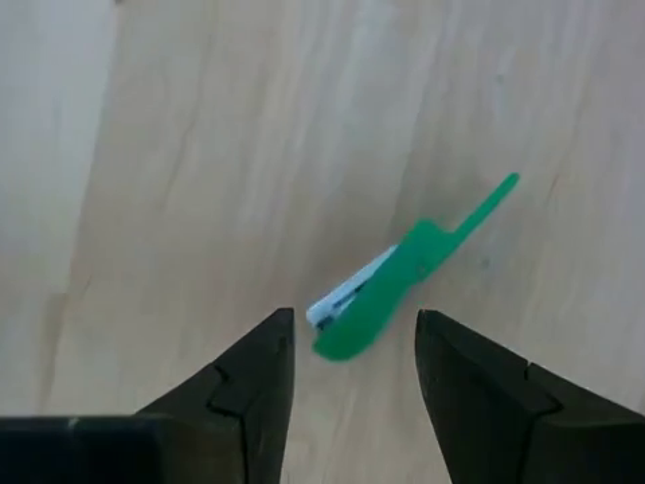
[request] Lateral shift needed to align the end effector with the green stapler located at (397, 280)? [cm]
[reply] About 1.4 cm to the right.
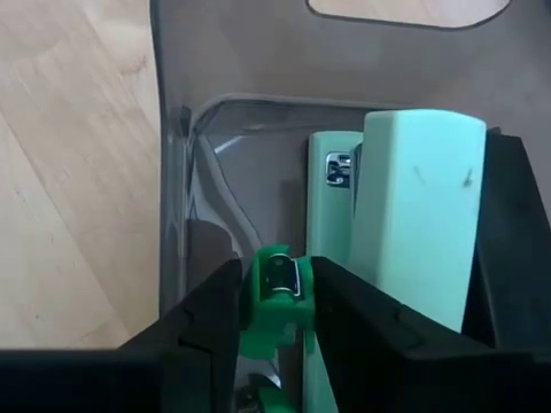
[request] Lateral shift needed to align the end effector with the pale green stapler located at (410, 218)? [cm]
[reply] About 3.4 cm to the right.
